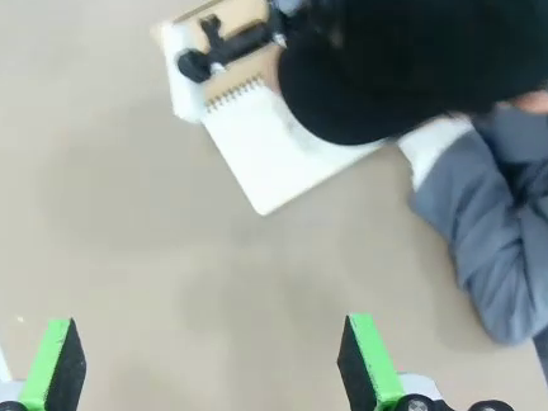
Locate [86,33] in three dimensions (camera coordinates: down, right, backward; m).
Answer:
(-0.231, -0.246, -0.550)

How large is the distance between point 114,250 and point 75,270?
54 mm

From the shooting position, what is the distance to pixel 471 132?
495mm

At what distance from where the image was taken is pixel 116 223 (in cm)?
50.3

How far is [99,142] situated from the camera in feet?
1.710

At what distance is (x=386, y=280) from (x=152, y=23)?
1.406 ft

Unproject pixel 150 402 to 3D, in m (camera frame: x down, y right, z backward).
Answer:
(0.218, -0.135, -0.465)

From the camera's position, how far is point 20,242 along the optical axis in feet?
1.628

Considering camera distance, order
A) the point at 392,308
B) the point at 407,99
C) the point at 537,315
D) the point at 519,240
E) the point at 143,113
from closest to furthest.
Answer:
the point at 407,99
the point at 537,315
the point at 519,240
the point at 392,308
the point at 143,113

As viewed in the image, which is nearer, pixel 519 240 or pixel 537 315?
pixel 537 315

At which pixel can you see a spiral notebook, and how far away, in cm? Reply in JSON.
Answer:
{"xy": [277, 151], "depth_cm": 51.9}

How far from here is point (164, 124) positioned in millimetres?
526

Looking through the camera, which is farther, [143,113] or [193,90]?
[143,113]

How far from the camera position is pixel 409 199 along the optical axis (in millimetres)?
513

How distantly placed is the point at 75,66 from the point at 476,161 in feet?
1.642

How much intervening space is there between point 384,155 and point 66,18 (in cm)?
45.9

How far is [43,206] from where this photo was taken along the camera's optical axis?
50.5 cm

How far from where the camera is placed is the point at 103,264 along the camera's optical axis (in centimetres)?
49.4
